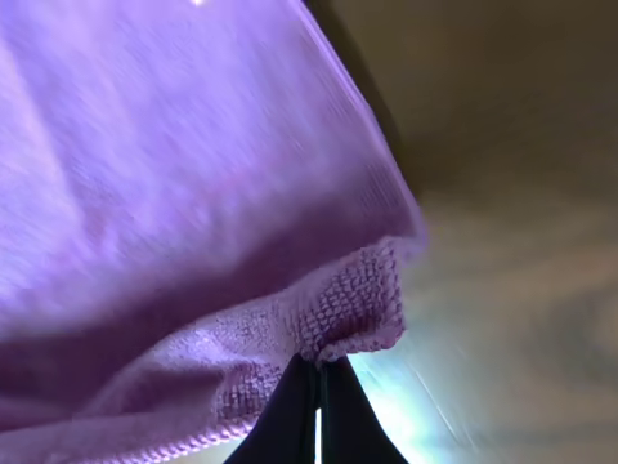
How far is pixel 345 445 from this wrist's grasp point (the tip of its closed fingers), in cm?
3.8

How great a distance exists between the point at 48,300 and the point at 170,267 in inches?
2.90

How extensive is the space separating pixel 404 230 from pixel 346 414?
113 millimetres

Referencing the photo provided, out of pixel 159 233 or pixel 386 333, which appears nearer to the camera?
pixel 386 333

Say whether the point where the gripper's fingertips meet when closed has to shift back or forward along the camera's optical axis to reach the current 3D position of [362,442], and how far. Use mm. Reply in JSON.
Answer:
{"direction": "back", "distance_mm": 38}

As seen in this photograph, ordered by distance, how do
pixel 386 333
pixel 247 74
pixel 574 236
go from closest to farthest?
pixel 386 333 → pixel 574 236 → pixel 247 74

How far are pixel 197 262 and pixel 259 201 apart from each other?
0.138 feet

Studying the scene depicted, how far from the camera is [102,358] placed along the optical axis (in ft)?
0.70

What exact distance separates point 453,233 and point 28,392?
23.3 cm

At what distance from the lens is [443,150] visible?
163 mm

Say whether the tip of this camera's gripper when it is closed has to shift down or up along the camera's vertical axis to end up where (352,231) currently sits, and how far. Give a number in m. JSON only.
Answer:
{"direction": "up", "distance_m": 0.035}

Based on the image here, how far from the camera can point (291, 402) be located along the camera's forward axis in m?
0.07

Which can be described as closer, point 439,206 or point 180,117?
point 439,206

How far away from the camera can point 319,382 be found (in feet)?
0.29

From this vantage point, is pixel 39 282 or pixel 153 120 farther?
pixel 39 282

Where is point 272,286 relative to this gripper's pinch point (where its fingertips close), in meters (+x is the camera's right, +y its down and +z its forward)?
(-0.018, -0.010, 0.093)

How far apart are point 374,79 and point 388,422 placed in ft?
0.47

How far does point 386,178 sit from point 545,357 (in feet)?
0.31

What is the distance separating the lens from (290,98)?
176 mm

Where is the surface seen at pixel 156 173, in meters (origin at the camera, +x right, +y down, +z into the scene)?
(-0.071, -0.027, 0.195)

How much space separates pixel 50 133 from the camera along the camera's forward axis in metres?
0.20

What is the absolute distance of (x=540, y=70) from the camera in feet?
0.50

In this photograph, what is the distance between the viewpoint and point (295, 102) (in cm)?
17.5

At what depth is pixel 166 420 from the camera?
181 mm

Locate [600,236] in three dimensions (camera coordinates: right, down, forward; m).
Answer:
(0.109, 0.002, 0.152)

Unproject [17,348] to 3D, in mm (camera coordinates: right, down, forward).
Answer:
(-157, 63, 225)

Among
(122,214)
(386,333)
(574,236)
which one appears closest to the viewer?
(386,333)
